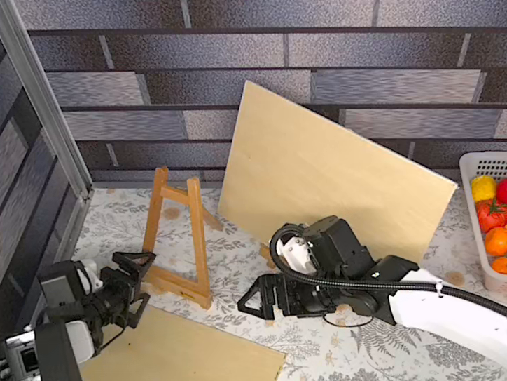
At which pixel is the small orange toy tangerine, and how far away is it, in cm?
(498, 241), 105.7 cm
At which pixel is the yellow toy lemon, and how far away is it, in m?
(482, 188), 1.137 m
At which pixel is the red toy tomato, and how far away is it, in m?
(490, 218), 1.091 m
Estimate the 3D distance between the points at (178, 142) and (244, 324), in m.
0.459
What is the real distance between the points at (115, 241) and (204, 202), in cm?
21.6
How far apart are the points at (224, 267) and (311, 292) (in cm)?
39.1
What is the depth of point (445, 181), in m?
0.806
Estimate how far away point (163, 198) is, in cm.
94.6
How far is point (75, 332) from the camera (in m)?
0.674
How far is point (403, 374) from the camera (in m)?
0.935
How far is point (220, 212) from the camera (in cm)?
110.1
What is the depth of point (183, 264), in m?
1.092
